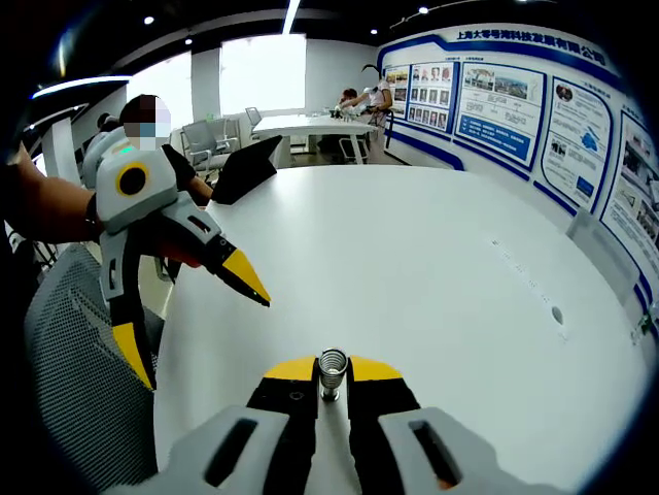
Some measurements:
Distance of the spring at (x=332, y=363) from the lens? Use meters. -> about 0.11 m
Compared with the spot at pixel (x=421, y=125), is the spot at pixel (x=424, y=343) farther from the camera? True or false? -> false
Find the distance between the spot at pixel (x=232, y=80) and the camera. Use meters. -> about 2.83 m
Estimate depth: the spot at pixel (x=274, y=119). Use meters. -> about 2.74 m
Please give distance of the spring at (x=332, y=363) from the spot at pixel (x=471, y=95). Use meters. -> about 2.94 m
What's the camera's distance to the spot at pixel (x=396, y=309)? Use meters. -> about 0.25 m
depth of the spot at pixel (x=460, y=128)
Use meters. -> about 2.02 m
